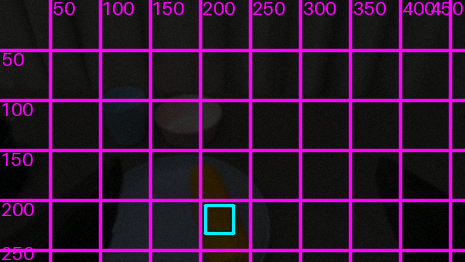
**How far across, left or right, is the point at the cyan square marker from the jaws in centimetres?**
0.7 centimetres left

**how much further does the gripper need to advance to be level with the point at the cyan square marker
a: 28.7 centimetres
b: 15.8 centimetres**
b: 15.8 centimetres

